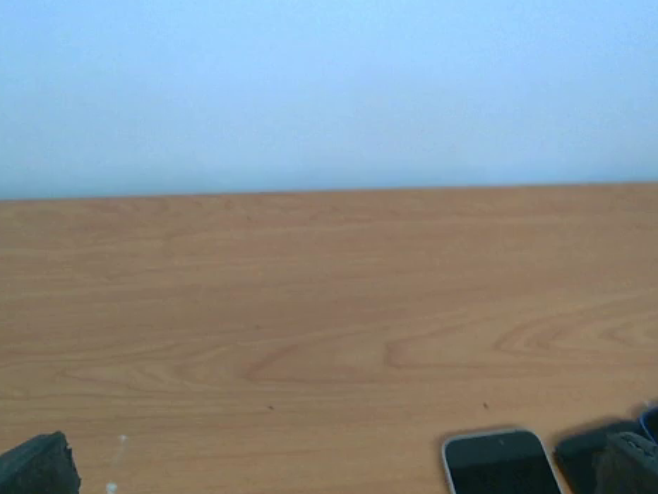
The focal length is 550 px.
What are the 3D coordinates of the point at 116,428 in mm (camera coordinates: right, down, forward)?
(-147, 125, 375)

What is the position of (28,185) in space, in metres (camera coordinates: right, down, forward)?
(-0.295, -0.060, 0.540)

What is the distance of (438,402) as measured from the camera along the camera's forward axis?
40.2 cm

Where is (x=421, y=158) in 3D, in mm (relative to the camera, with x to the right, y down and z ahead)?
(94, -89, 567)

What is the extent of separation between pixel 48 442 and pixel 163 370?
0.336 m

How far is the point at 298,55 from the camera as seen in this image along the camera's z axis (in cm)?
46.9

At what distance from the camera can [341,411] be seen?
393mm

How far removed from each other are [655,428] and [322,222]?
1.043ft

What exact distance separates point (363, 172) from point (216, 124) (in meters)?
0.155

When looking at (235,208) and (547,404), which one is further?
(235,208)

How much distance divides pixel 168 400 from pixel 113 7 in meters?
0.298

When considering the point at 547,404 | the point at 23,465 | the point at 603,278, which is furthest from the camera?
the point at 603,278

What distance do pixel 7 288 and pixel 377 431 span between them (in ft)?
1.061

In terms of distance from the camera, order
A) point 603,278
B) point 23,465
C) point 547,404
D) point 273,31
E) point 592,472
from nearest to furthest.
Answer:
point 23,465, point 592,472, point 547,404, point 273,31, point 603,278

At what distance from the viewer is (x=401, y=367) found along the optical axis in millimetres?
421

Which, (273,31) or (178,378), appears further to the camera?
(273,31)

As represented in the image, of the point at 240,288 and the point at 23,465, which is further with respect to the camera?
the point at 240,288

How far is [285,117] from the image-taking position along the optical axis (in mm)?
514

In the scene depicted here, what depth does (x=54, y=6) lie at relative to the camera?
0.418 m

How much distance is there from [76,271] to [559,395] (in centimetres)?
40.5

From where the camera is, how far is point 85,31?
0.435 meters

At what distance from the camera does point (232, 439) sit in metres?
0.374

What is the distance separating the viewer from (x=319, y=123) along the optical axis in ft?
1.711
